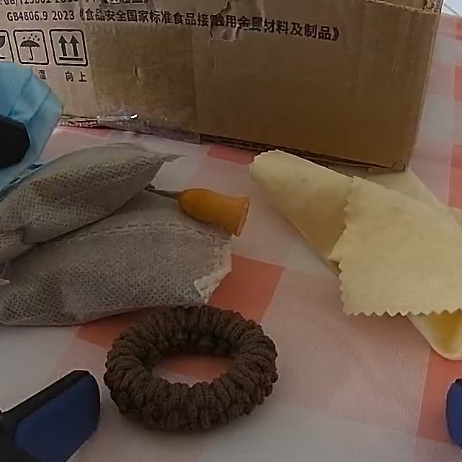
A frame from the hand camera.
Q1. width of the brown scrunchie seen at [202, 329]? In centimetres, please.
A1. Maybe 5 cm.

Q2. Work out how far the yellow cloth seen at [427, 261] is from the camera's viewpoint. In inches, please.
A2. Approximately 6 in.

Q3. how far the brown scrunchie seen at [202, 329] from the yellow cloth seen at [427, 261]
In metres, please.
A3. Roughly 0.07 m in a straight line.

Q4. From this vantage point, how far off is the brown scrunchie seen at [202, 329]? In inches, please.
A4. Its depth is about 6 in.

